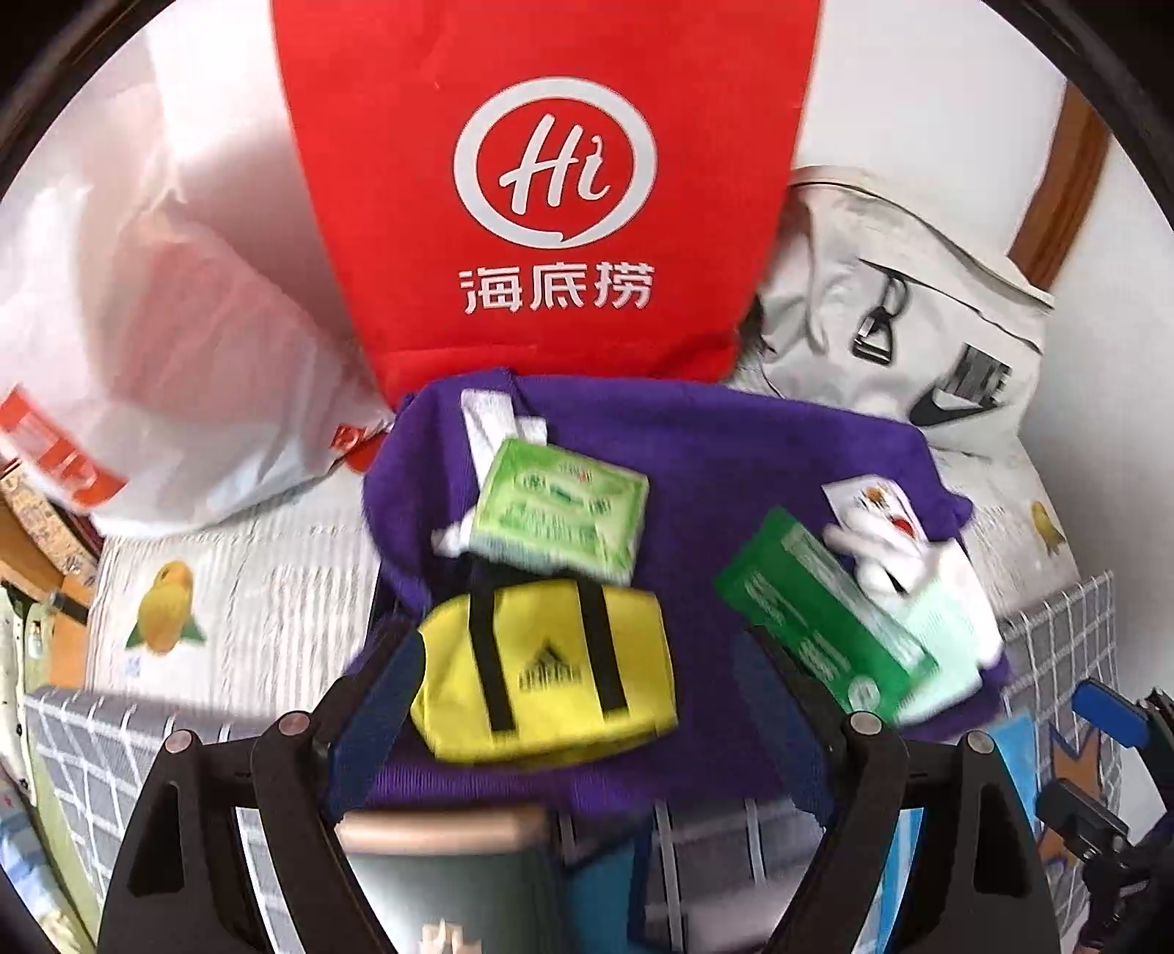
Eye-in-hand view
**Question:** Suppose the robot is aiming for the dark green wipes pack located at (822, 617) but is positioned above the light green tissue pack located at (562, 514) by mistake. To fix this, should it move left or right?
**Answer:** right

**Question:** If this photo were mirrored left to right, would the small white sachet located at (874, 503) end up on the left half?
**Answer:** yes

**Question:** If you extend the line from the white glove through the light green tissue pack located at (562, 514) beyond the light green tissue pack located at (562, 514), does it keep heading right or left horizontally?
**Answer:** left

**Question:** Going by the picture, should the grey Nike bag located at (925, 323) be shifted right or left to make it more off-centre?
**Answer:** right

